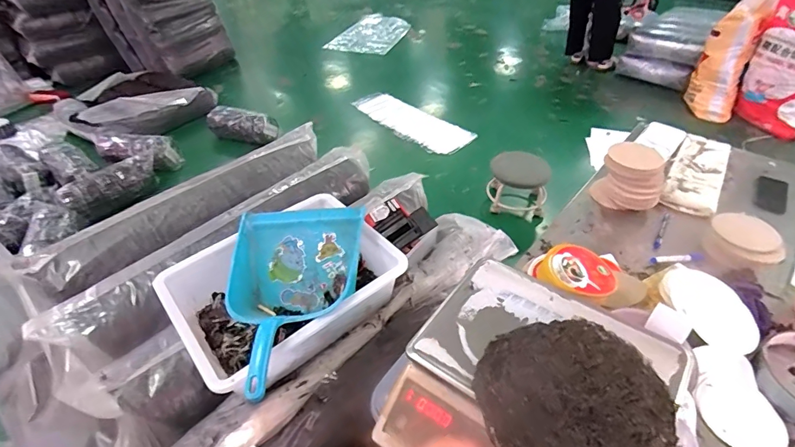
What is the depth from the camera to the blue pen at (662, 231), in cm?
111.5
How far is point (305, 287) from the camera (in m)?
0.643
